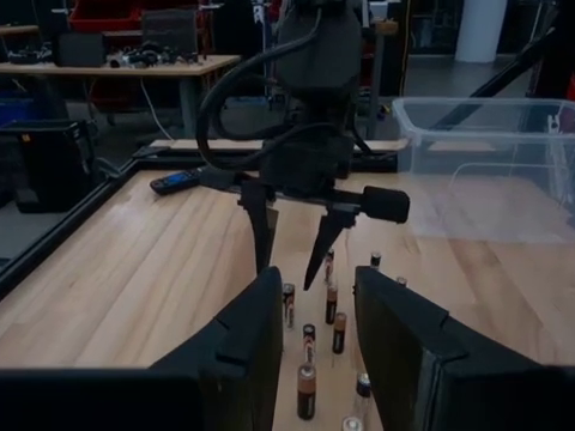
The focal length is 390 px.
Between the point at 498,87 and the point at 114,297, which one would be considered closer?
the point at 114,297

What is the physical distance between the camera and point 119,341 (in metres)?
0.369

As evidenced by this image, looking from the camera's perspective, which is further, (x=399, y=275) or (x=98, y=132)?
(x=98, y=132)

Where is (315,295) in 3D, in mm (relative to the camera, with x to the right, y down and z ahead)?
(31, 88, 429)

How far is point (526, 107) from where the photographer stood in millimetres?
583

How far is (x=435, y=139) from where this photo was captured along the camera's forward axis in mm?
442

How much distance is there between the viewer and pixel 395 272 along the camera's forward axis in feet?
1.514

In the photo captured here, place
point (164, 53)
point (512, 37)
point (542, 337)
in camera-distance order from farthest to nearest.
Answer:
point (512, 37) > point (164, 53) > point (542, 337)

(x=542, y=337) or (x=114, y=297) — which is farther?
(x=114, y=297)

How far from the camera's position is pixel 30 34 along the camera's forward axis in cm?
315.4

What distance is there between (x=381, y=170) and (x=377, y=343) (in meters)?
0.668

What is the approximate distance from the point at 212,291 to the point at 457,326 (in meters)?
0.386

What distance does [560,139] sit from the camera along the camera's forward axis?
1.415ft

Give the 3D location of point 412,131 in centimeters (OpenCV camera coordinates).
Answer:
(14.4, -9.7, 45.0)

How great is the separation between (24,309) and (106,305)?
0.089m

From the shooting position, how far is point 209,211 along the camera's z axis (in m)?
0.601

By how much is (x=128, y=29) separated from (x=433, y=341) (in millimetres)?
3721

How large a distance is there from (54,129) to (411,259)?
2298 millimetres

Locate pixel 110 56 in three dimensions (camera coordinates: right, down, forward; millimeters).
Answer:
(-1204, -1080, 2598)

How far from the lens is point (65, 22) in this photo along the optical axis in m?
3.286

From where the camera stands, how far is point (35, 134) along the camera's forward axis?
2151mm

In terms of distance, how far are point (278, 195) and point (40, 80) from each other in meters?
3.311

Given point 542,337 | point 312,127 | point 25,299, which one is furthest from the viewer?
point 25,299
